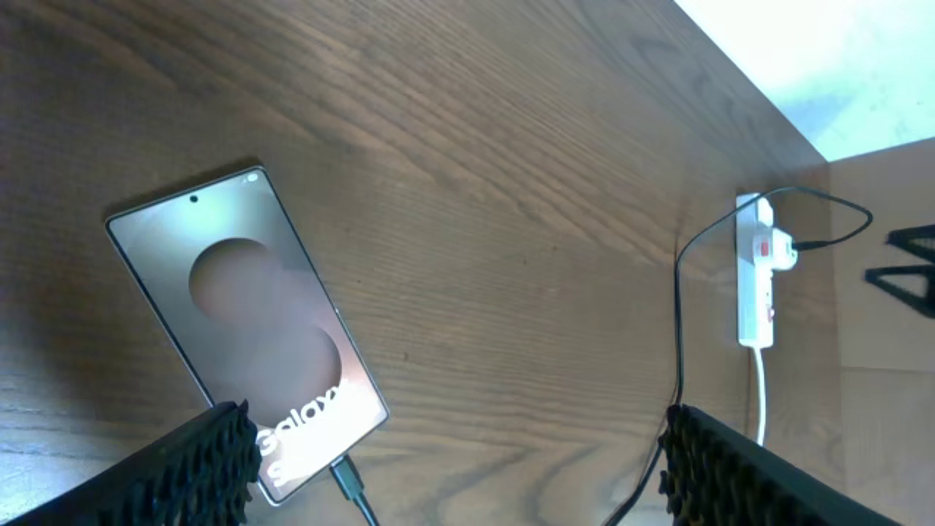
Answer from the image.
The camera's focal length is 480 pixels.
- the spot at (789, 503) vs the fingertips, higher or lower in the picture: lower
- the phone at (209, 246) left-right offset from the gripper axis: 12.8 centimetres left
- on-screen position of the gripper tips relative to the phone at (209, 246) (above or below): below
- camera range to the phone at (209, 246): 23.2 centimetres
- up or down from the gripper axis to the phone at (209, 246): down
